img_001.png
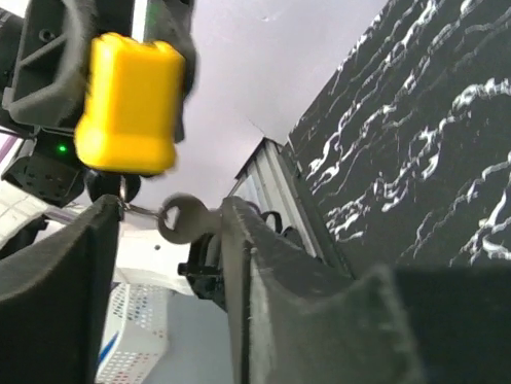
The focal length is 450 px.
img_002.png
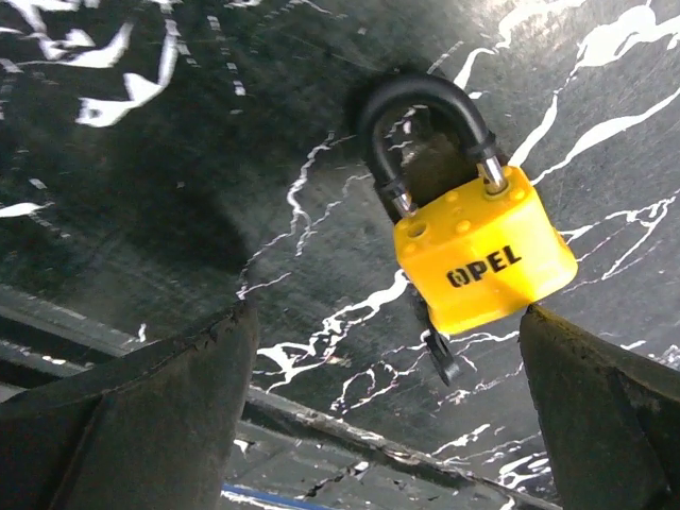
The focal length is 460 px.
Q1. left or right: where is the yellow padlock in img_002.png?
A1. Right.

